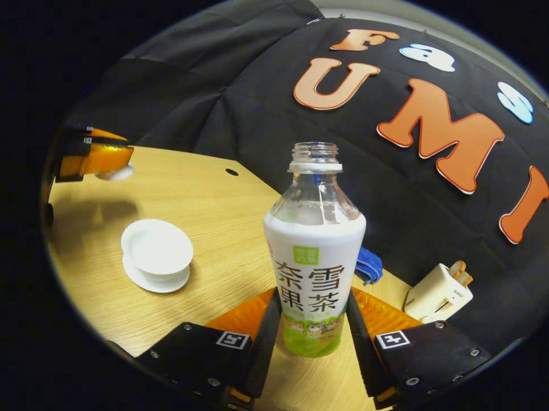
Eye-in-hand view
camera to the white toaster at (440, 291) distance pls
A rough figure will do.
Depth: 0.23 m.
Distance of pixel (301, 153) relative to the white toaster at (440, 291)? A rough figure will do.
0.44 m or so.
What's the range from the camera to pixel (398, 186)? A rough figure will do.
About 0.43 m.
